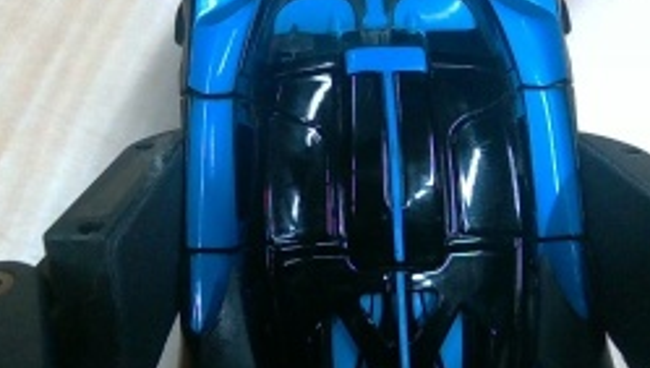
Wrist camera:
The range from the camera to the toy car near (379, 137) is 78 mm.
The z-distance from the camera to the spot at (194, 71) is 86 mm.
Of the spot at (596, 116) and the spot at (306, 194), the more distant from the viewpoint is the spot at (596, 116).
